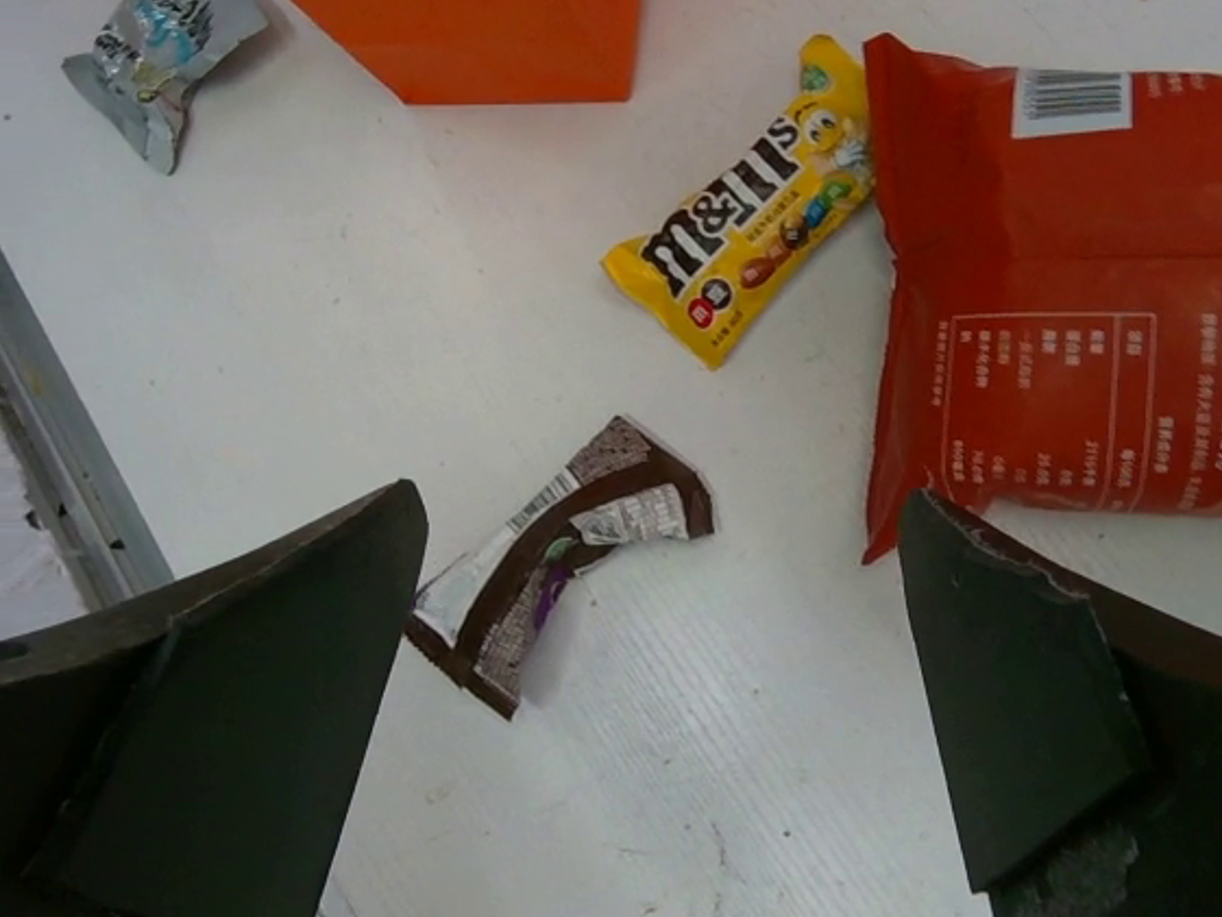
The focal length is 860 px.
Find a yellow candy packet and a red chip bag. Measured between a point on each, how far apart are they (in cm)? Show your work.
Yellow candy packet: pixel (735, 238), depth ≈ 33.1 cm
Red chip bag: pixel (1142, 314), depth ≈ 23.7 cm
Gap in the image plane ≈ 11.7 cm
Depth gap = 33.1 − 23.7 = 9.4 cm
Distance = √(gap in the image plane² + depth gap²) = √(11.7² + 9.4²) = 15.0 cm
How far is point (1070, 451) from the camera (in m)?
0.248
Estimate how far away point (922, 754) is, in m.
0.310
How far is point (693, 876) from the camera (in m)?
0.318
